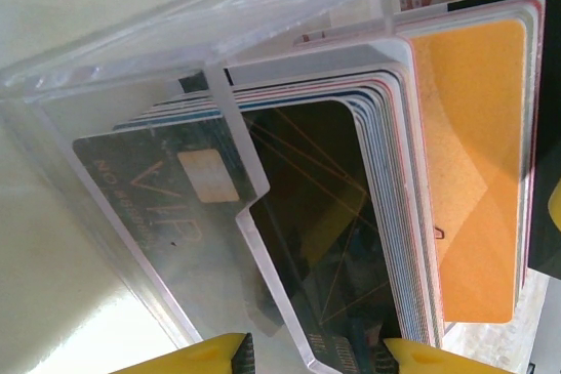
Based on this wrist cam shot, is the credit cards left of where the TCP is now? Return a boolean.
False
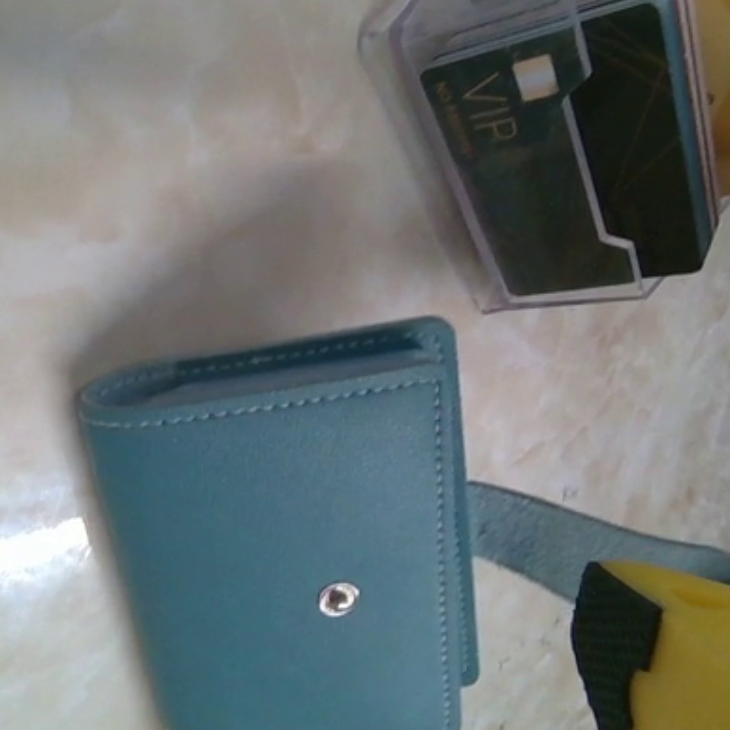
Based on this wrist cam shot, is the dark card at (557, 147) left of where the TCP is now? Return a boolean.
False
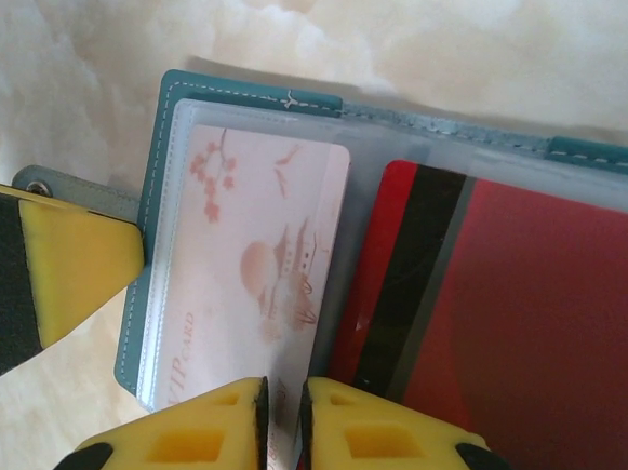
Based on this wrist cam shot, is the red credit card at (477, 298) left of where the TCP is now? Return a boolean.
False
